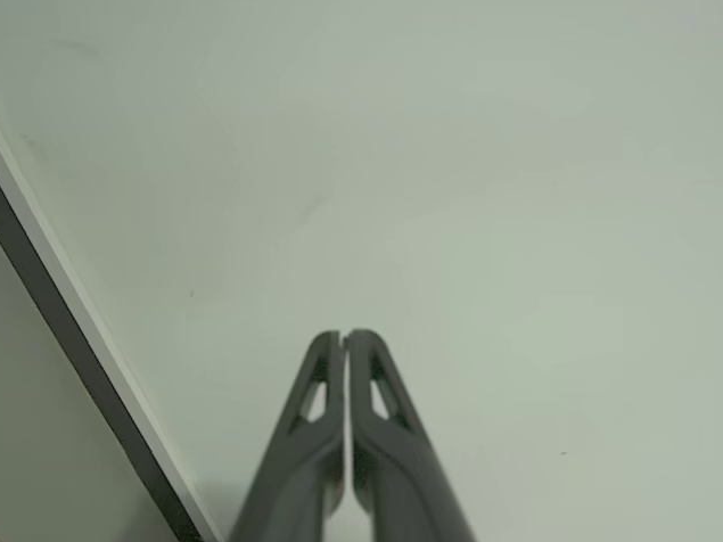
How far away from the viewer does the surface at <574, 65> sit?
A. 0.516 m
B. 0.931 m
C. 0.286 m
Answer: A. 0.516 m
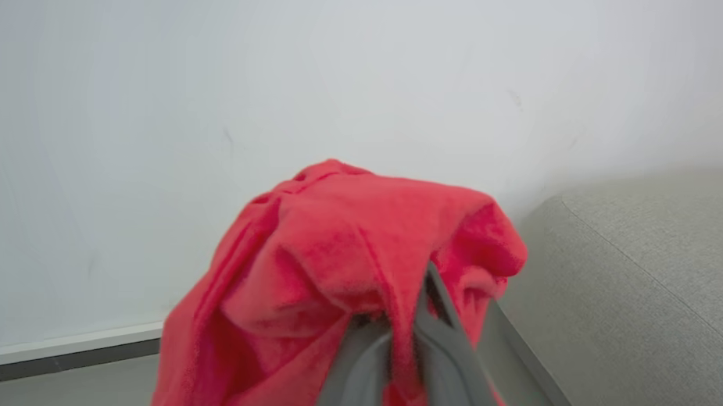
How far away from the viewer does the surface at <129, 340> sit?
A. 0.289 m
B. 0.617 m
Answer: B. 0.617 m
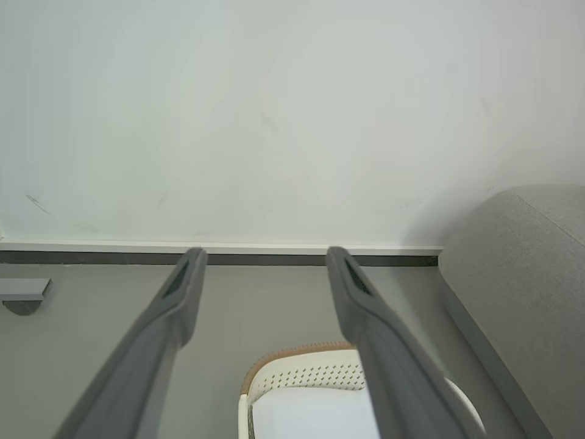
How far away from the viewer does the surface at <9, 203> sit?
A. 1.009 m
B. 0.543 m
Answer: B. 0.543 m
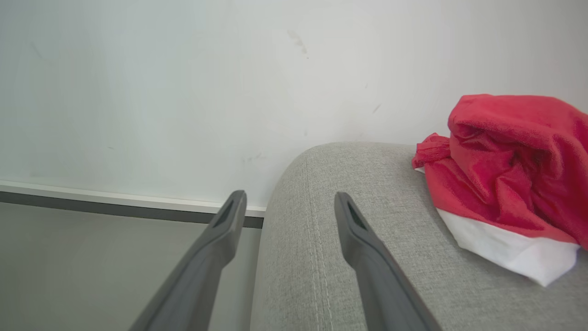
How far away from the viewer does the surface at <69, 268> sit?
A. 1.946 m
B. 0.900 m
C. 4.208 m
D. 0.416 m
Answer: D. 0.416 m
